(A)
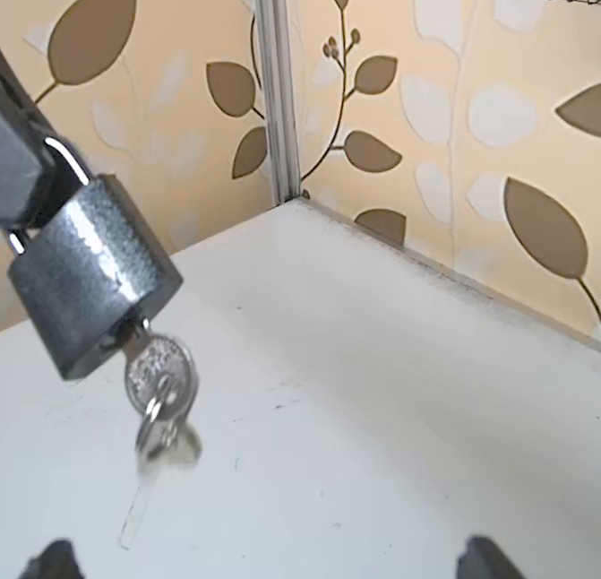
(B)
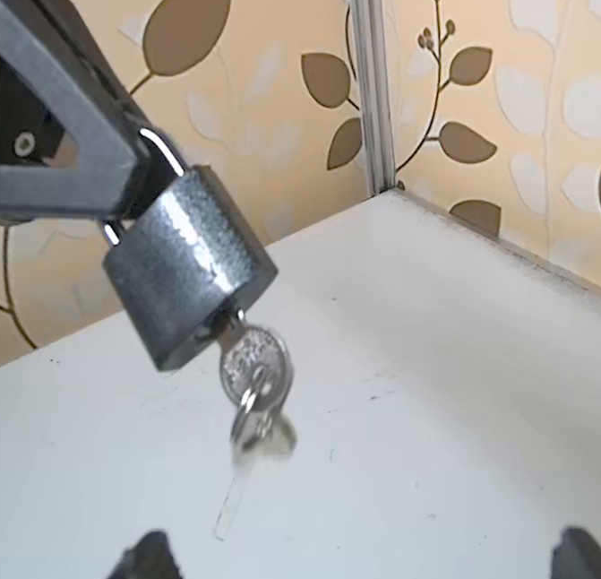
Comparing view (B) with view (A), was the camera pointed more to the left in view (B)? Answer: yes
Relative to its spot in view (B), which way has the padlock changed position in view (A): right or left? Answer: left
